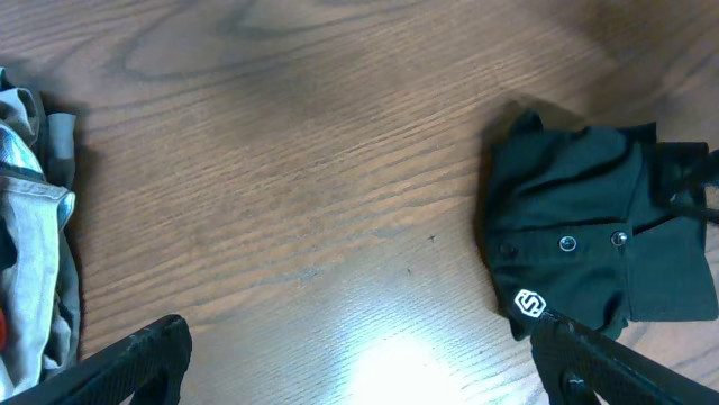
<question>By how much should the gripper move forward to bring its tips level with the small white logo at (530, 303) in cm? Number only.</question>
<answer>17.2</answer>
<question>By how much should the gripper move forward to bring its tips level with the olive-grey garment at (595, 252) in cm? Number only.</question>
<answer>18.6</answer>
<question>How far must I translate sideways so my jaws align with the small white logo at (530, 303) in cm?</question>
<answer>14.5 to the right</answer>
<question>The olive-grey garment at (595, 252) left of the gripper? True or false?</question>
<answer>False.</answer>
